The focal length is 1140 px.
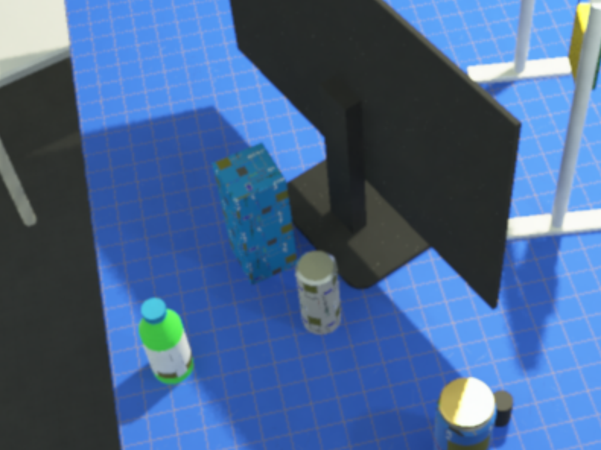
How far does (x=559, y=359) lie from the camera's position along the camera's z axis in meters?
1.496

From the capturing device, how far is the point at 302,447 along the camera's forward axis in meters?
1.452

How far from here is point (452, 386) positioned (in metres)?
1.325

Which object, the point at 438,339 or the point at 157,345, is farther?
the point at 438,339

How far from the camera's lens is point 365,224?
162.7 centimetres

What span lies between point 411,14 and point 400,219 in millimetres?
426

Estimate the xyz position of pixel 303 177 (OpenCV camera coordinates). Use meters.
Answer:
(0.005, -0.071, 1.691)

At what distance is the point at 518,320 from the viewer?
60.44 inches

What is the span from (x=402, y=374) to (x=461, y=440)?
0.645ft

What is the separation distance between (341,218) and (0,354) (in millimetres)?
1082

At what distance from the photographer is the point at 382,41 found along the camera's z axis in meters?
1.277

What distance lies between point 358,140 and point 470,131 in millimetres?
279

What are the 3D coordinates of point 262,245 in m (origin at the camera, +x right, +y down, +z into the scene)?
(-0.051, 0.028, 1.537)

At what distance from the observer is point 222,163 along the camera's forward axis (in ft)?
4.834

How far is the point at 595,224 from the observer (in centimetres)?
160.1
